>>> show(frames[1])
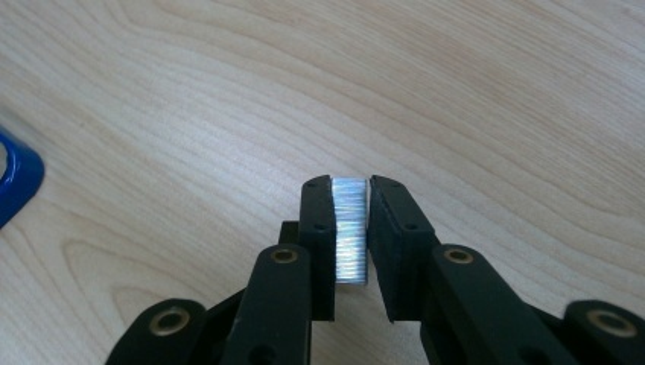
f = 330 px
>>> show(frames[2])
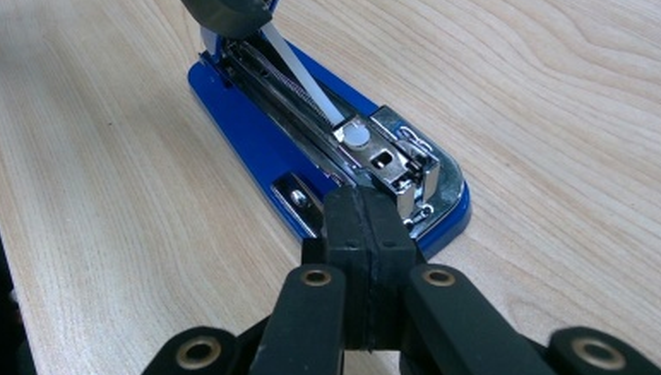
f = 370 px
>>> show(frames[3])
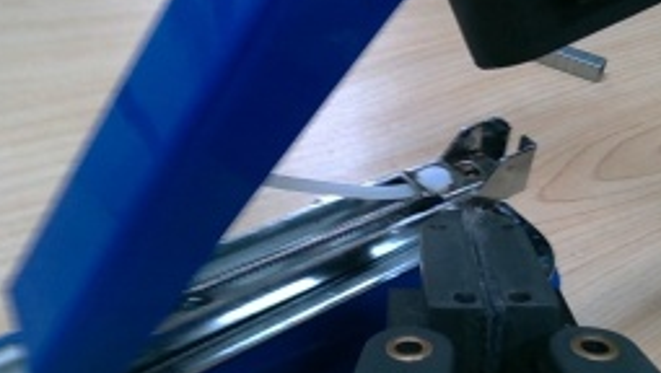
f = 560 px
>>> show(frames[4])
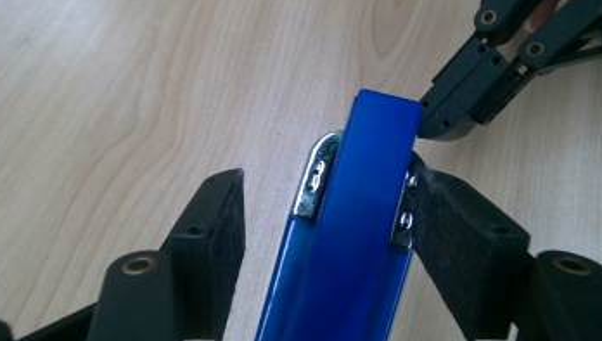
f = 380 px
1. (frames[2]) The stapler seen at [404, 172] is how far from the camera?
It's about 11.3cm away.
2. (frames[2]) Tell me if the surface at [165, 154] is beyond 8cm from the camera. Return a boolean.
true
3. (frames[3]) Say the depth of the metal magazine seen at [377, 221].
Close to 10.0cm.
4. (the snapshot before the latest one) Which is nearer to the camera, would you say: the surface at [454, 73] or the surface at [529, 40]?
The surface at [529, 40] is closest.
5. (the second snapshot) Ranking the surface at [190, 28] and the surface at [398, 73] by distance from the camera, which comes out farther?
The surface at [190, 28] is the farther one.
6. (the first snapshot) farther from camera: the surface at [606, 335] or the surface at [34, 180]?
It would be the surface at [34, 180].
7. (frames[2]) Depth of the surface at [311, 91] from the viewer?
It's roughly 12.6cm from the lens.
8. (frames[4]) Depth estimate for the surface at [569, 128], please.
About 19.0cm.
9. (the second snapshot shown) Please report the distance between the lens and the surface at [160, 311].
Looks like 12.5cm.
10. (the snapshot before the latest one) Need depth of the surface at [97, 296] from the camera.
Its depth is about 8.5cm.
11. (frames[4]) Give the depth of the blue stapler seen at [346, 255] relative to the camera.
Estimated at 12.2cm.
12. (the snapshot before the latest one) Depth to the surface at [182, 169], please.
Its depth is about 7.9cm.
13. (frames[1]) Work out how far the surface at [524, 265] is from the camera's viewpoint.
I'd say 11.6cm.
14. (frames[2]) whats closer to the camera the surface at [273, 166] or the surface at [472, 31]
It's the surface at [273, 166].
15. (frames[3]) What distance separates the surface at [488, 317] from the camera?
That's 7.1cm.
